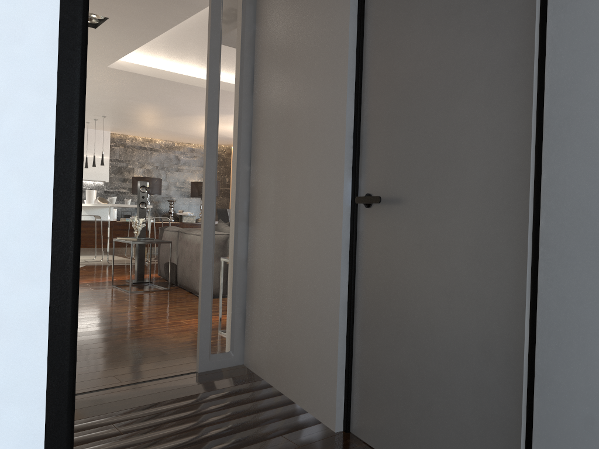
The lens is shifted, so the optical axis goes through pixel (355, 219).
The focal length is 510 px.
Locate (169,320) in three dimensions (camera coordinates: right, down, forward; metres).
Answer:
(-1.53, 0.83, 4.23)

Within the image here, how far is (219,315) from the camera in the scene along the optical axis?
2.96 meters

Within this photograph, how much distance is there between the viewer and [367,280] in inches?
81.1

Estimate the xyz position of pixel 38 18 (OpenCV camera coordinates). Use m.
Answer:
(-0.26, -0.16, 0.42)

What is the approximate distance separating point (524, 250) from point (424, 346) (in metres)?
0.54

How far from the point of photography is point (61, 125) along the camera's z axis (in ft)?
1.49

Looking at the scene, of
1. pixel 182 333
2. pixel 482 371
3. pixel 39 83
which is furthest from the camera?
pixel 182 333

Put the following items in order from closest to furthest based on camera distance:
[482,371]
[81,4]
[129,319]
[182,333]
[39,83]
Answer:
[39,83] < [81,4] < [482,371] < [182,333] < [129,319]

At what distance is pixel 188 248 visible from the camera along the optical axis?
18.6ft

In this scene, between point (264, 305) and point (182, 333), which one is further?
point (182, 333)

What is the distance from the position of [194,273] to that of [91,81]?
299cm

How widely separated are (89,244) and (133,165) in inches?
81.6

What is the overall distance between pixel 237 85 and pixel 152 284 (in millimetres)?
3978

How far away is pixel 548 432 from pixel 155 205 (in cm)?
1154

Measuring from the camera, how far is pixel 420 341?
5.82 ft

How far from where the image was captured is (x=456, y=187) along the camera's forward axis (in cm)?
165

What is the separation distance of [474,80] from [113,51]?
475 cm

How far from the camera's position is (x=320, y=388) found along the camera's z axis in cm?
225

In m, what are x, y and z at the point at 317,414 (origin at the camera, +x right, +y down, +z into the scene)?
(-0.17, 0.86, 2.27)

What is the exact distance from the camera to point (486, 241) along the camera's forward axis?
153 cm

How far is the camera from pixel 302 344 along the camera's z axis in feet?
7.92

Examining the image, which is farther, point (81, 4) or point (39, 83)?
point (81, 4)

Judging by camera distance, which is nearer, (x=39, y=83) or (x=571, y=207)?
(x=39, y=83)
